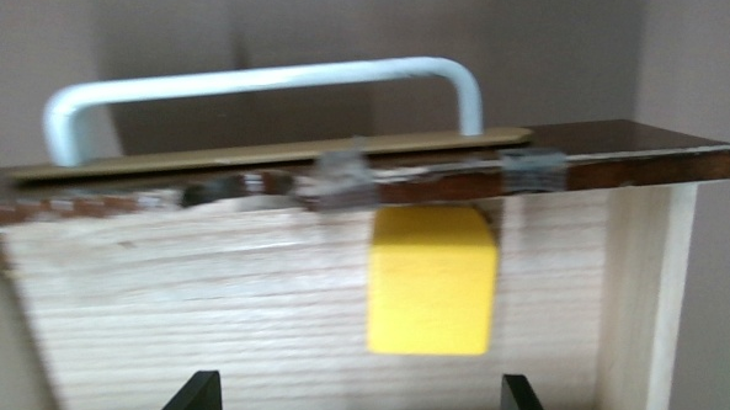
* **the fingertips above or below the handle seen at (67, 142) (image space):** Below.
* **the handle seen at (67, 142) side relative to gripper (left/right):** Left.
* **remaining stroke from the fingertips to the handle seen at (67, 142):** 3.1 cm.
